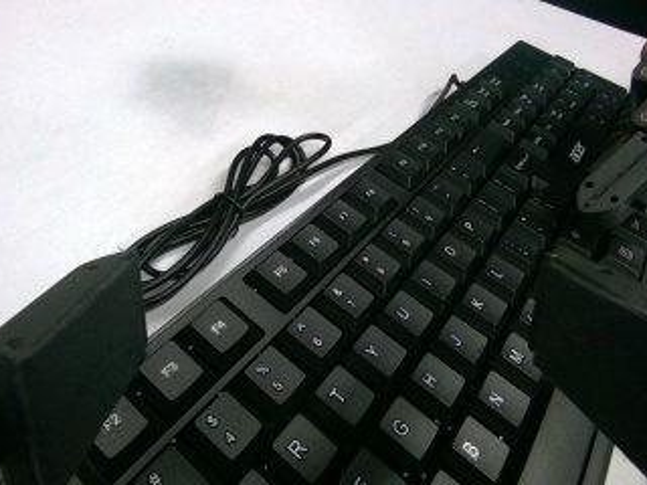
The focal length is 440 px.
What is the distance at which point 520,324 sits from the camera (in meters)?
0.159

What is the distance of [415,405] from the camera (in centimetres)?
13.2

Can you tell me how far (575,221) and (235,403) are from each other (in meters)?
0.170

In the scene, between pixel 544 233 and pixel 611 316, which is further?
pixel 544 233

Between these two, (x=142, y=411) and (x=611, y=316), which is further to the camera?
(x=142, y=411)

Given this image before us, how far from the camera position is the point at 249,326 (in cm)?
13.4

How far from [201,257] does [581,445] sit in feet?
0.454

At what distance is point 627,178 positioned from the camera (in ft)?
0.604

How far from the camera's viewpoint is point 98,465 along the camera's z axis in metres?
0.104

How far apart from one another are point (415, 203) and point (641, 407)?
12.5cm

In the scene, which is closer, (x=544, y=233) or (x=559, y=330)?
(x=559, y=330)

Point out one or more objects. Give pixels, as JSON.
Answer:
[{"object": "coiled black cable", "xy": [245, 199]}]

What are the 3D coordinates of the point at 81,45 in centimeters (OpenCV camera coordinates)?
(-14.9, -12.2, 26.1)

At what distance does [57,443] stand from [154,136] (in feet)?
0.597

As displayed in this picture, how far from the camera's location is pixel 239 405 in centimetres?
11.9

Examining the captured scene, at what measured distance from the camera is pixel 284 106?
25.2 cm

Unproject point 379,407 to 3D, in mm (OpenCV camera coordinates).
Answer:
(16, 49, 131)

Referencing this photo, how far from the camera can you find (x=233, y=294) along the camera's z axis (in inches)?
5.68
